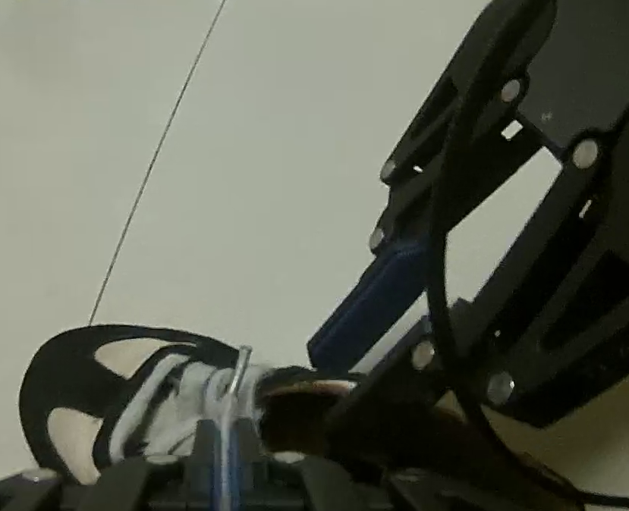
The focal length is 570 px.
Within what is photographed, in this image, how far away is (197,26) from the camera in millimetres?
490

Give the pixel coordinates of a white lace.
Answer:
(228, 409)

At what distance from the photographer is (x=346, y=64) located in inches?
17.47

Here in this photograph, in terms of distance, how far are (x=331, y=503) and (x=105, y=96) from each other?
0.420 meters

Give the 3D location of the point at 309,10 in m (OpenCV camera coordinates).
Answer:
(0.002, -0.231, 0.503)

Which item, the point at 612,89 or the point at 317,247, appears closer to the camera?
the point at 612,89

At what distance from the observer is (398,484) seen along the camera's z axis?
0.091 meters

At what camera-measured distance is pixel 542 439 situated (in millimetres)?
258

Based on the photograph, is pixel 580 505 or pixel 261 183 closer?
pixel 580 505

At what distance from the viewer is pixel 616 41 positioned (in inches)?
4.35

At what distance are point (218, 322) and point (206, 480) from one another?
0.670ft

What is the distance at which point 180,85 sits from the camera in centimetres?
43.1

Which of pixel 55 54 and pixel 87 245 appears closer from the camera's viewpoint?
pixel 87 245

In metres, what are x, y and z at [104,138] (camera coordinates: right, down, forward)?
(-0.153, -0.089, 0.396)

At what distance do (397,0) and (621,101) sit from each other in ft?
1.520

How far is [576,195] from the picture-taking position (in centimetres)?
11.5

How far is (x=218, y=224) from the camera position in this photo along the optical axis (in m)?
0.342

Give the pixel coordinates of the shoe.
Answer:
[106,393]

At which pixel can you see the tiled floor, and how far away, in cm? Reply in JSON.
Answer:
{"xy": [0, 158], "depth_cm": 38.8}

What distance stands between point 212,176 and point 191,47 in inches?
6.63
